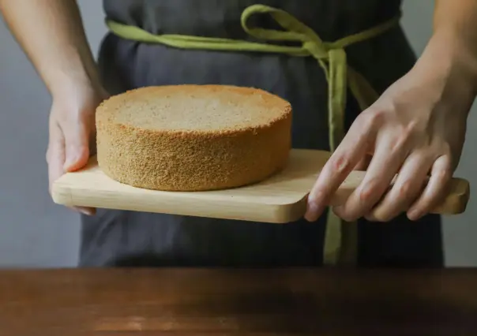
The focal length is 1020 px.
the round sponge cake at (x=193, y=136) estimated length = 16.8 cm
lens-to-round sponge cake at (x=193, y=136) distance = 86.6 cm
